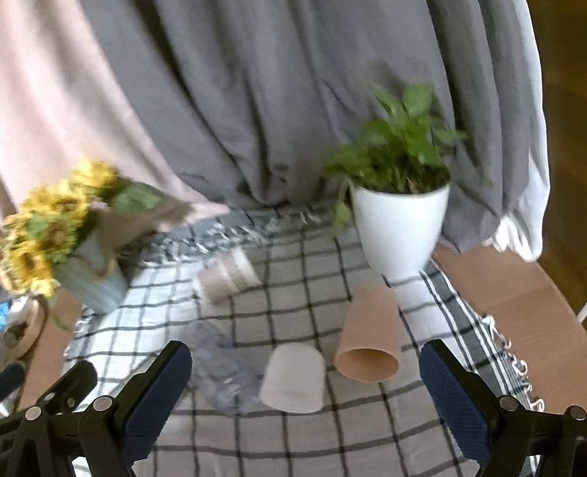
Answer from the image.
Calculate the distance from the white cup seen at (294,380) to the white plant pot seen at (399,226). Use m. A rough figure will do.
0.22 metres.

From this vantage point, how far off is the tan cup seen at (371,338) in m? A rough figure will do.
0.27 metres.

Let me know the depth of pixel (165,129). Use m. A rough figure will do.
0.43 metres.

